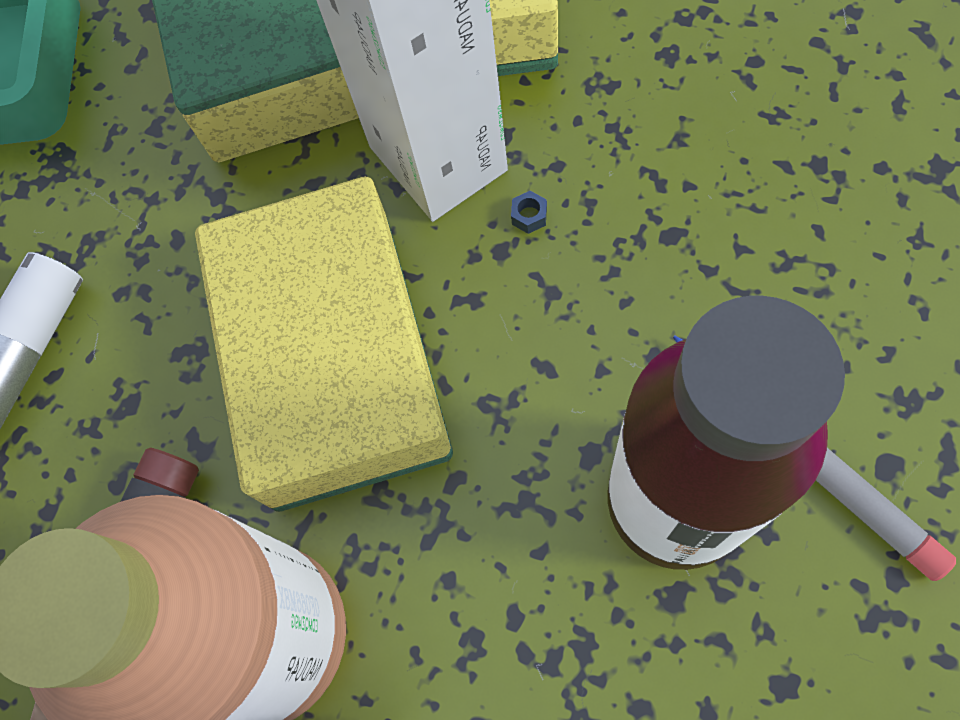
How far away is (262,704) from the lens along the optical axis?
0.216 metres

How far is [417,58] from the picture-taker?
24.5cm

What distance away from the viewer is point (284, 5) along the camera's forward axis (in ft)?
1.045

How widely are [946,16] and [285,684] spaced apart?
0.343 meters

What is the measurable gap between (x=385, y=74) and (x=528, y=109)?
102 mm

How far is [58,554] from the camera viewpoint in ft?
0.552

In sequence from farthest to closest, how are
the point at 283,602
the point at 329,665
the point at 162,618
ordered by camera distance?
the point at 329,665 > the point at 283,602 > the point at 162,618

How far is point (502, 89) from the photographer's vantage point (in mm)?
342

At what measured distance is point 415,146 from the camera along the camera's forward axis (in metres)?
0.278

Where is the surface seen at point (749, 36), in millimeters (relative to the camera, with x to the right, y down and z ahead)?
(108, -130, 340)

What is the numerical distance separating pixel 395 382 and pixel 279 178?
4.66 inches

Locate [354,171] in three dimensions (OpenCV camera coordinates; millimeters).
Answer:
(-50, -75, 334)

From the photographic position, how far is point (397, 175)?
0.324 metres

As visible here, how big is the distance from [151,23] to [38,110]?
65mm

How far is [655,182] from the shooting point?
1.050 feet

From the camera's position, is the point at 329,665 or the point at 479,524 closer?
the point at 329,665

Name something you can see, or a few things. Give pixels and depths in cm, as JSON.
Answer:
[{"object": "sponge", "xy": [318, 347], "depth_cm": 27.3}, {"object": "bottle", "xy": [724, 431], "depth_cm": 15.6}]

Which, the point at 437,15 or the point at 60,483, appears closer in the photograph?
the point at 437,15
